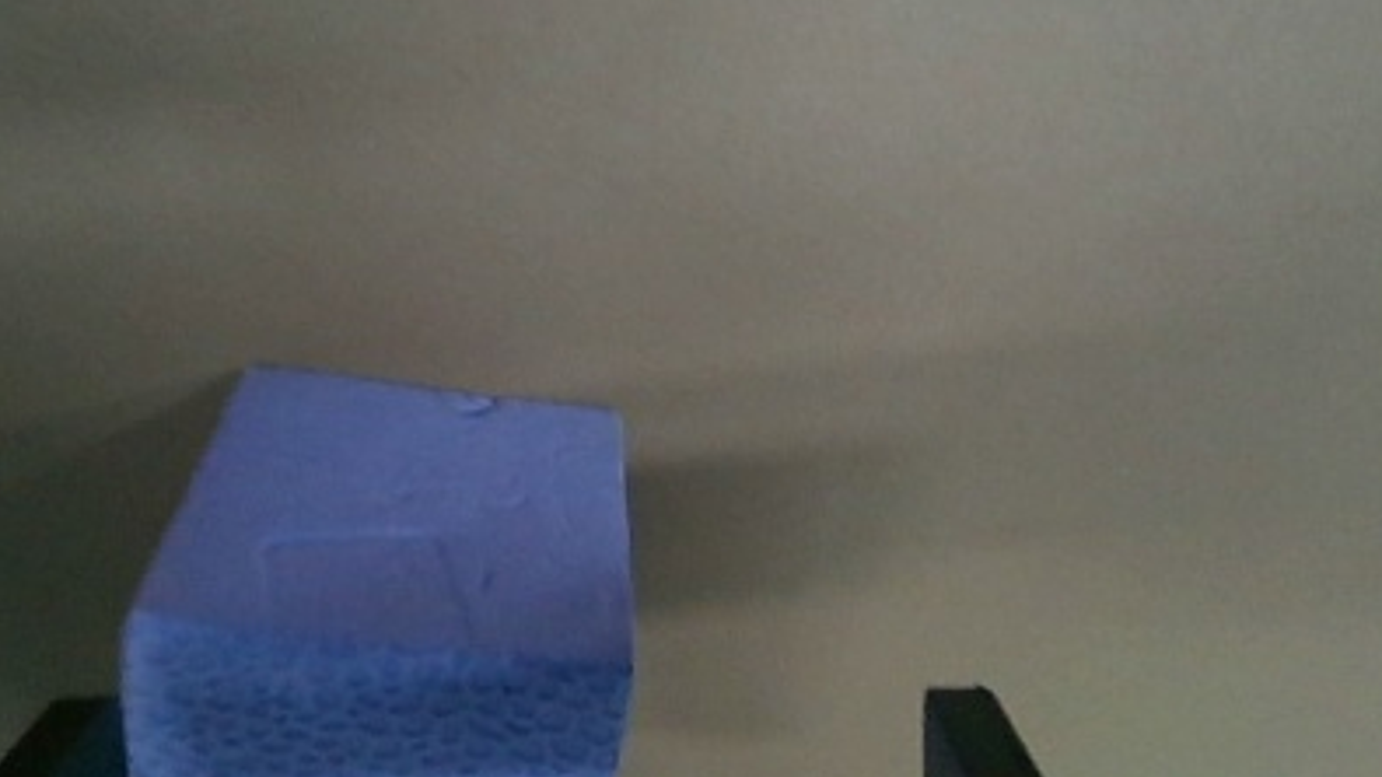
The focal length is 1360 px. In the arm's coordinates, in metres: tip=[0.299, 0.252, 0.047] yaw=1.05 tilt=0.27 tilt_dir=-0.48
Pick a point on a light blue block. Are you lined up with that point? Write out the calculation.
Light blue block: pixel (379, 631)
Spot straight below the gripper: (527, 708)
Gap right in the picture ~ -0.015 m
Gap up in the picture ~ 0.019 m
Picture right, in the arm's axes = (cos(yaw), sin(yaw)) = (cos(1.05), sin(1.05)) = (0.498, 0.867)
Picture up, in the arm's axes = (-sin(yaw), cos(yaw)) = (-0.867, 0.498)
Move = gap right * picture right + gap up * picture up = -0.015 * (0.498, 0.867) + 0.019 * (-0.867, 0.498) = (-0.024, -0.004) m
New position = tip + move = (0.299, 0.252) + (-0.024, -0.004) = (0.275, 0.248) m
Distance to move = sqrt((-0.024)**2 + (-0.004)**2) = 0.024 m
Lined up (within 0.02 m)? 0.024 >= 0.02, so no
